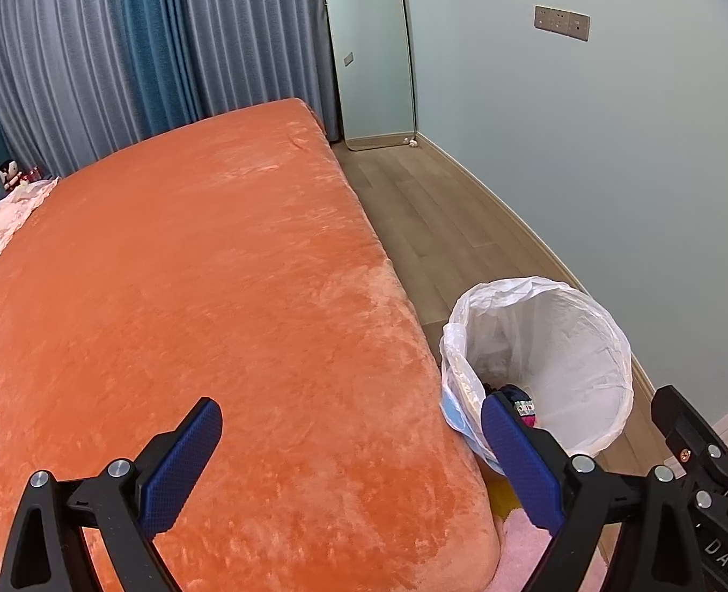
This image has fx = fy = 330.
how far the point at column 234, row 402 from the point at column 281, row 43
Answer in metres.
1.97

In this photo, does the point at column 138, row 110 lie less than 3 meters from the point the shot was taken from?
yes

Is it the point at column 234, row 402 or the point at column 432, row 531 that's closer to the camera?
point at column 432, row 531

What is the distance between the point at column 432, row 531 and the point at column 138, row 110, measured point to point? Answer in metres.
2.31

Estimate the distance between the camera and the point at column 190, row 77. Answer in metres.
1.42

how far is the point at column 476, row 204 from the point at column 517, row 75 in real life
Answer in metres.
0.67

